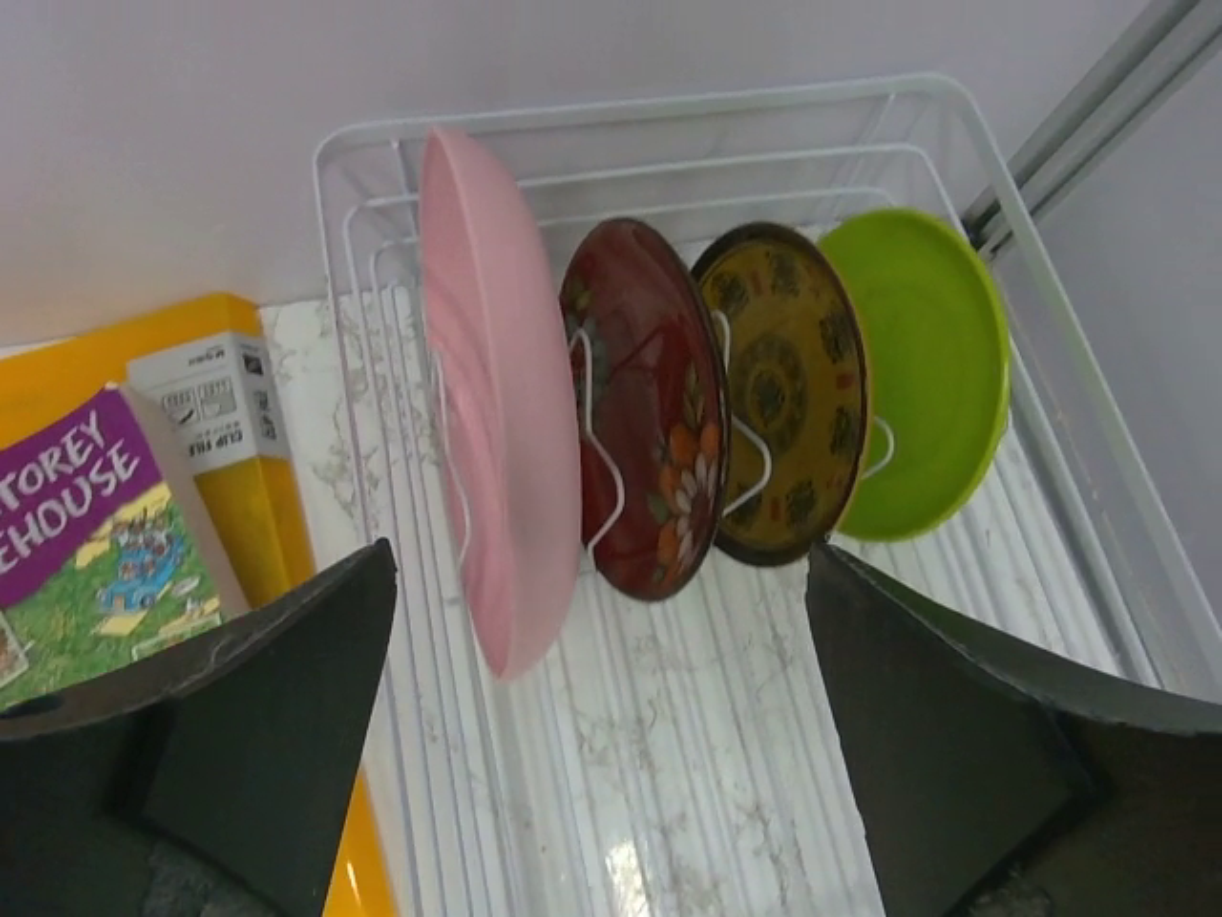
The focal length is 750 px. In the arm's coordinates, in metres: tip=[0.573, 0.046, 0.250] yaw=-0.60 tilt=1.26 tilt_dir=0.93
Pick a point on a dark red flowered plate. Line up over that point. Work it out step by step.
Dark red flowered plate: at (631, 295)
Going straight down, the gripper lands at: (550, 682)
Gap right in the image ≈ 0.023 m
Gap up in the image ≈ 0.131 m
Image right, in the arm's axes = (cos(yaw), sin(yaw)) = (cos(-0.60), sin(-0.60)) = (0.825, -0.565)
Image up, in the arm's axes = (-sin(yaw), cos(yaw)) = (0.565, 0.825)
Move = gap right · image right + gap up · image up = 0.023 · (0.825, -0.565) + 0.131 · (0.565, 0.825) = (0.093, 0.095) m
New position = tip + move = (0.573, 0.046) + (0.093, 0.095) = (0.666, 0.141) m
Length of the move = √(0.093² + 0.095²) = 0.133 m
Lined up before moving (within 0.02 m)? 0.133 ≥ 0.02, so no
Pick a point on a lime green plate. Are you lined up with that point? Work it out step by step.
Lime green plate: at (923, 291)
Going straight down, the gripper lands at: (550, 682)
Gap right in the image ≈ 0.155 m
Gap up in the image ≈ 0.154 m
Image right, in the arm's axes = (cos(yaw), sin(yaw)) = (cos(-0.60), sin(-0.60)) = (0.825, -0.565)
Image up, in the arm's axes = (-sin(yaw), cos(yaw)) = (0.565, 0.825)
Move = gap right · image right + gap up · image up = 0.155 · (0.825, -0.565) + 0.154 · (0.565, 0.825) = (0.215, 0.039) m
New position = tip + move = (0.573, 0.046) + (0.215, 0.039) = (0.788, 0.085) m
Length of the move = √(0.215² + 0.039²) = 0.219 m
Lined up (within 0.02 m)? 0.219 ≥ 0.02, so no
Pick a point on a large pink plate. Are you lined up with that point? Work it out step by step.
Large pink plate: at (489, 295)
Going straight down, the gripper lands at: (550, 682)
Gap right in the image ≈ -0.025 m
Gap up in the image ≈ 0.072 m
Image right, in the arm's axes = (cos(yaw), sin(yaw)) = (cos(-0.60), sin(-0.60)) = (0.825, -0.565)
Image up, in the arm's axes = (-sin(yaw), cos(yaw)) = (0.565, 0.825)
Move = gap right · image right + gap up · image up = -0.025 · (0.825, -0.565) + 0.072 · (0.565, 0.825) = (0.020, 0.074) m
New position = tip + move = (0.573, 0.046) + (0.020, 0.074) = (0.593, 0.120) m
Length of the move = √(0.020² + 0.074²) = 0.077 m
Lined up (within 0.02 m)? 0.077 ≥ 0.02, so no
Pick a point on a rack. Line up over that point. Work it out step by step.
Rack: at (655, 774)
Going straight down, the gripper lands at: (550, 682)
Gap right in the image ≈ 0.050 m
Gap up in the image ≈ -0.042 m
Image right, in the arm's axes = (cos(yaw), sin(yaw)) = (cos(-0.60), sin(-0.60)) = (0.825, -0.565)
Image up, in the arm's axes = (-sin(yaw), cos(yaw)) = (0.565, 0.825)
Move = gap right · image right + gap up · image up = 0.050 · (0.825, -0.565) + (-0.042) · (0.565, 0.825) = (0.018, -0.063) m
New position = tip + move = (0.573, 0.046) + (0.018, -0.063) = (0.591, -0.017) m
Length of the move = √(0.018² + (-0.063)²) = 0.066 m
Lined up before moving (within 0.02 m)? 0.066 ≥ 0.02, so no
